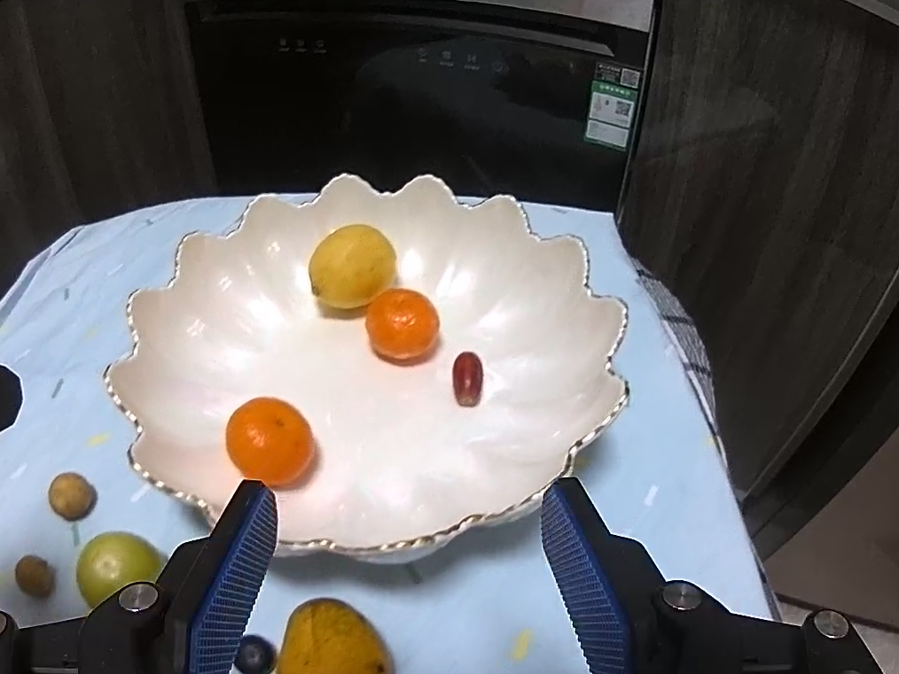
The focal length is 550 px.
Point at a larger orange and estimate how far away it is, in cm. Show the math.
Pixel: (269, 437)
Endpoints: (243, 404), (296, 479)
Size in pixels = √((296 - 243)² + (479 - 404)²) = 92 px
Real size ≈ 4.6 cm
Depth = focal length · real size / size in pixels = 550 · 4.6 / 92 = 27.5 cm
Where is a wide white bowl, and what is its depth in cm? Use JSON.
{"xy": [411, 468], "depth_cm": 28.6}
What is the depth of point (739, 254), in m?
0.477
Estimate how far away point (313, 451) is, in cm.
27.5
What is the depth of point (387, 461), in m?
0.290
